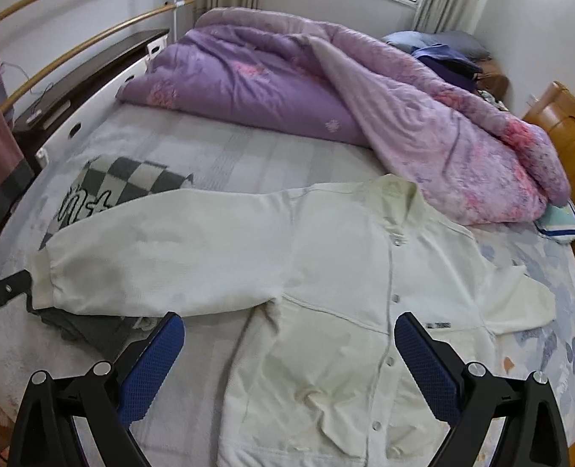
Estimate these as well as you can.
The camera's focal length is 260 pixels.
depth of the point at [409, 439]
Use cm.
29.7
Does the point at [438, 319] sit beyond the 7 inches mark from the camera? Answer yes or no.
yes
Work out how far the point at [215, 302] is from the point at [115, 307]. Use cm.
15.4
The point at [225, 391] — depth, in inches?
13.2
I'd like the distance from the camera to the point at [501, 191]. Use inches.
22.4
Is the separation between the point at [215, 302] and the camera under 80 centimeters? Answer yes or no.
yes
